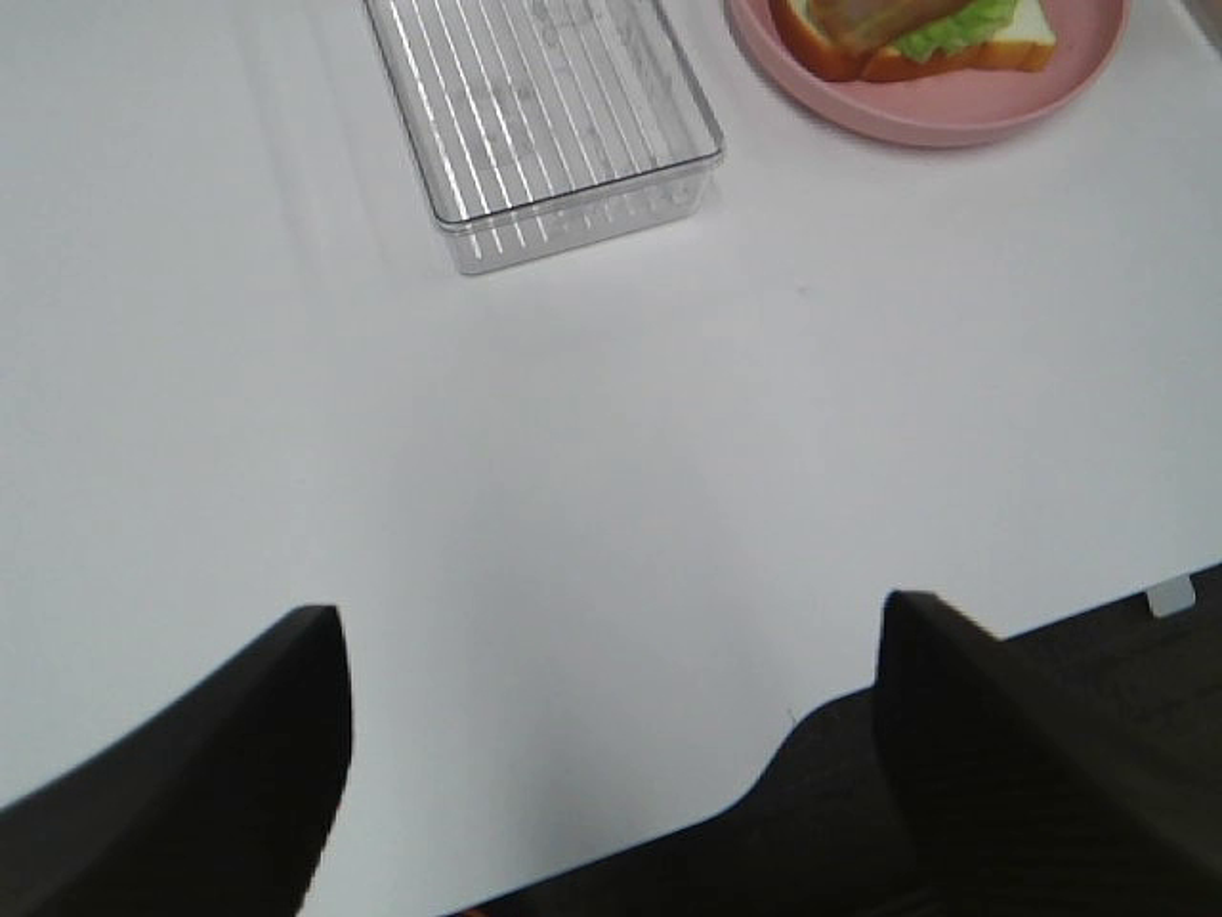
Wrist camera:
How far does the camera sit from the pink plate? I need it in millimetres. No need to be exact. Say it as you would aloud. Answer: Four hundred eighty-four millimetres
